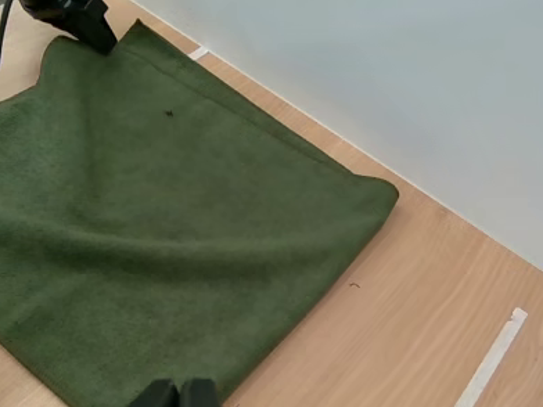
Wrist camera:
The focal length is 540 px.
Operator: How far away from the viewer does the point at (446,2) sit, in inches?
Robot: Its depth is about 17.6 inches.
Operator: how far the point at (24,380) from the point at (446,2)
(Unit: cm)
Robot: I'd say 43.6 centimeters.
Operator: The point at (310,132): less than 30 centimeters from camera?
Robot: No
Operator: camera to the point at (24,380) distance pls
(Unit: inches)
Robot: About 14.6 inches from the camera.
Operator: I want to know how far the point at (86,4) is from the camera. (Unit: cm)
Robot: Estimated at 52.9 centimeters.
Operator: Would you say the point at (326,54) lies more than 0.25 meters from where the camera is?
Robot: Yes
